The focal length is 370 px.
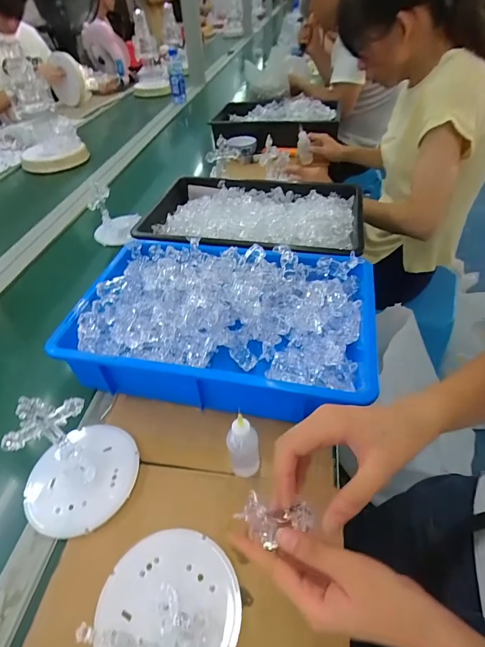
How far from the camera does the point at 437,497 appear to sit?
481 millimetres

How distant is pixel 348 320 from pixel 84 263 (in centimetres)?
62.0

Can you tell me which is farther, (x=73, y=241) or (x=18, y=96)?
(x=18, y=96)

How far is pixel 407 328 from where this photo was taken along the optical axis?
80.3 cm

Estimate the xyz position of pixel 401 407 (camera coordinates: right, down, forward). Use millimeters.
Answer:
(135, 71, 309)

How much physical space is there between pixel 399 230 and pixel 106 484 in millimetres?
779

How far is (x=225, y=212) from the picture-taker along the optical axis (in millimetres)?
726

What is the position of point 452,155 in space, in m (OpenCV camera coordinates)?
(0.419, -0.336, 0.733)

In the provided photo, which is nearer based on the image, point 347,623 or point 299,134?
point 347,623

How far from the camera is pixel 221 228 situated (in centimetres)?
68.2

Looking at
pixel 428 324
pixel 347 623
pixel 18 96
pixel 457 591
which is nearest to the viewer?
pixel 347 623

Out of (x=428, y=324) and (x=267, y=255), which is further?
(x=428, y=324)

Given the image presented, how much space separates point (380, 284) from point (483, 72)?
50.4 cm

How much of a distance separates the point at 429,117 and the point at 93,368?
0.717 meters

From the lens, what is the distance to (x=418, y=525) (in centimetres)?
45.1

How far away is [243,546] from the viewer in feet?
0.894

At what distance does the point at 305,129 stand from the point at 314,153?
7.7 cm

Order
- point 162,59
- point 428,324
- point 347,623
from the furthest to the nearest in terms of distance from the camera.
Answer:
point 162,59 > point 428,324 > point 347,623

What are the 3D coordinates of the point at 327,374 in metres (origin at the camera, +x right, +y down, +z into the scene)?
(0.111, 0.067, 0.478)

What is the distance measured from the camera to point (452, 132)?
69.5cm

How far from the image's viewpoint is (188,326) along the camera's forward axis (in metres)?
0.533

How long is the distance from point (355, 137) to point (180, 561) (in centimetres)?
168.8

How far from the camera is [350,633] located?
23.5cm
